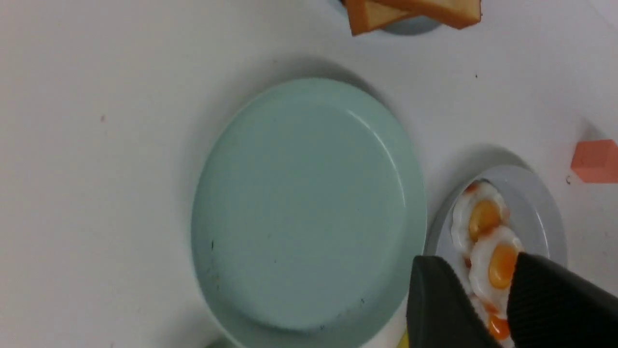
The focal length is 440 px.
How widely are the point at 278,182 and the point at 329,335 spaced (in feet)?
0.369

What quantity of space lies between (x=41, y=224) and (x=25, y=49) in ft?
0.300

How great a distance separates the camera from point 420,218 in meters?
0.348

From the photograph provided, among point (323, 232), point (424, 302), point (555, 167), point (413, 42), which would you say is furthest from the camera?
point (555, 167)

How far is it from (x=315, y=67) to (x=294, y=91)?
0.031 meters

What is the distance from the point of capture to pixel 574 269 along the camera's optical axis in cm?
49.7

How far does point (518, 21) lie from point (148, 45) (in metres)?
0.383

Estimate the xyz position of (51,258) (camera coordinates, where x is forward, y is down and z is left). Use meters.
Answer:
(0.229, 0.042, 0.136)

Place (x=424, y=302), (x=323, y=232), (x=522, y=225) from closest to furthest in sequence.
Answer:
(x=424, y=302), (x=323, y=232), (x=522, y=225)

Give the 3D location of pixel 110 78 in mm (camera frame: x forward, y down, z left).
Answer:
(247, -57, 113)

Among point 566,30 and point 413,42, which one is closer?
point 413,42

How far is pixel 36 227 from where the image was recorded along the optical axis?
0.227m

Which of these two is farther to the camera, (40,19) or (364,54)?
(364,54)

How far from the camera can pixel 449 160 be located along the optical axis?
15.52 inches

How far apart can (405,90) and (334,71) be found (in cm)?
7.5

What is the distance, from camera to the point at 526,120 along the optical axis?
1.510ft

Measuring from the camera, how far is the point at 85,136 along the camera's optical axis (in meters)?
0.240

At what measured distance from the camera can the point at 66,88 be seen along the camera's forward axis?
23.6cm

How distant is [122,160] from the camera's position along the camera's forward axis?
0.817 ft

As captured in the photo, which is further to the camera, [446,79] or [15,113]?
[446,79]

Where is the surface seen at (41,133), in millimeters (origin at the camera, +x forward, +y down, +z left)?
(229, -24, 141)

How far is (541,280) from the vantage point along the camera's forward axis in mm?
104

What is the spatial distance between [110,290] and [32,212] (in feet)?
0.189
